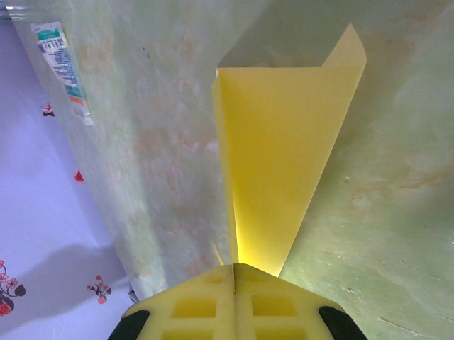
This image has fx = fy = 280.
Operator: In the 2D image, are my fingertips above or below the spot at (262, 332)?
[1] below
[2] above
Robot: [2]
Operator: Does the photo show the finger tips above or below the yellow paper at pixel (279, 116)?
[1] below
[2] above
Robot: [1]
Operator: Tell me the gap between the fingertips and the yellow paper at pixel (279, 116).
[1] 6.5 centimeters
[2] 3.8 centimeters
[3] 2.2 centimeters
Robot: [1]
